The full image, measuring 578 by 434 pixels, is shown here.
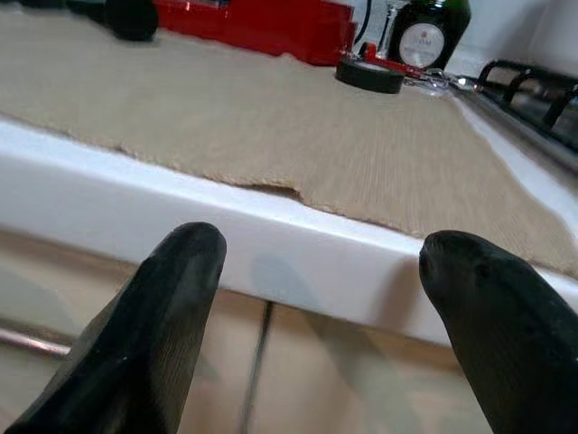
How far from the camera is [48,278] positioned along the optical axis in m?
0.167

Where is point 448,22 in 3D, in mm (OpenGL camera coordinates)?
(208, 251, -477)

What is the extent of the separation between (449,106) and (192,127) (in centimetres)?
26.5

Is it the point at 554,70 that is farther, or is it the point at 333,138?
the point at 554,70

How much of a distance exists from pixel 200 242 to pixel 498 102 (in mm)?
383

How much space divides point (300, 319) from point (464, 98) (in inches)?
14.22

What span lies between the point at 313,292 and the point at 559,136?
23.7cm

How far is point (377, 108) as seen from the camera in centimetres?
27.4

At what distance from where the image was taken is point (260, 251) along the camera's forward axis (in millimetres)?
127

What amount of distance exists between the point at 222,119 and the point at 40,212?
0.089 metres

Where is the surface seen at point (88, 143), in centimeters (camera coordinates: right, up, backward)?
(-7.6, 2.6, -13.7)

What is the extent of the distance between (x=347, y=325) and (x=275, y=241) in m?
0.051

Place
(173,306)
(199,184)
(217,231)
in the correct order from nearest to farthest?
(173,306)
(217,231)
(199,184)

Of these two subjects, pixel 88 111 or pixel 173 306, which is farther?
pixel 88 111

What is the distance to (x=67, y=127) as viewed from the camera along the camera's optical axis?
0.143 meters

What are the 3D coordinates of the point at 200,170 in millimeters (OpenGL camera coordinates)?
(-32, 15, -130)

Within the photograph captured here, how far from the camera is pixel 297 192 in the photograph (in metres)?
0.131

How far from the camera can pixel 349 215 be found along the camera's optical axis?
123 millimetres

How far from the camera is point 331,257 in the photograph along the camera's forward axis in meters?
0.123

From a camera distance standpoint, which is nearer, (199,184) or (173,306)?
(173,306)

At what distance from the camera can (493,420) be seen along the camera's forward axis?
7.2 centimetres

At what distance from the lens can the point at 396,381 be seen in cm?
16.4

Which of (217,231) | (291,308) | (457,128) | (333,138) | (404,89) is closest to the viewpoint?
(217,231)
